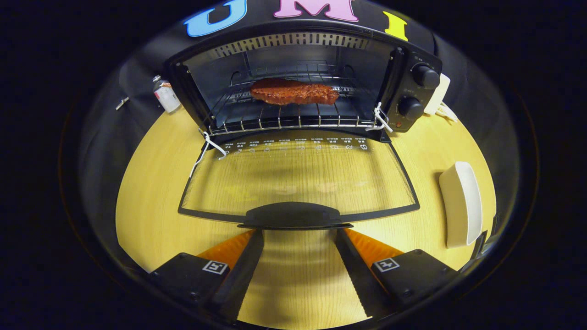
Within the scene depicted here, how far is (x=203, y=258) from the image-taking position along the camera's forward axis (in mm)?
69

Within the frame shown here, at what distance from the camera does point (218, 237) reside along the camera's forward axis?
0.507ft

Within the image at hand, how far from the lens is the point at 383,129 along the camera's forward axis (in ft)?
0.62

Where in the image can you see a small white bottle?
(166, 95)

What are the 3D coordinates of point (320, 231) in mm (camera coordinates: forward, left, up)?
(149, -24, -75)

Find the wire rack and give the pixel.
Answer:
(285, 117)

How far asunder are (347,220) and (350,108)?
0.20 m

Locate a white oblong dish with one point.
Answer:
(461, 204)

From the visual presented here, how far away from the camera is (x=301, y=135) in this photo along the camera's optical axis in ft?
0.72

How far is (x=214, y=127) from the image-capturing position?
200 mm

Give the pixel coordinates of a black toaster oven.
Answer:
[412, 55]

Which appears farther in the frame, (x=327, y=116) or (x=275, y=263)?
(x=327, y=116)

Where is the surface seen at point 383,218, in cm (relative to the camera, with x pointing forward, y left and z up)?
(15.1, -10.1, -6.5)

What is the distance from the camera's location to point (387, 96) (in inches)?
5.73

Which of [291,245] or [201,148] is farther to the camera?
[201,148]

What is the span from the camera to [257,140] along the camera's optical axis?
0.22m

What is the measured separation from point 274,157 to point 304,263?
6.23 inches

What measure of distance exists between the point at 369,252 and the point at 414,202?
12.4 centimetres

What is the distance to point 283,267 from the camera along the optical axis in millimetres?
130

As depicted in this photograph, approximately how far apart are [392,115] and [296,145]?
0.492ft

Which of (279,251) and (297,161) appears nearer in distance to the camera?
(279,251)
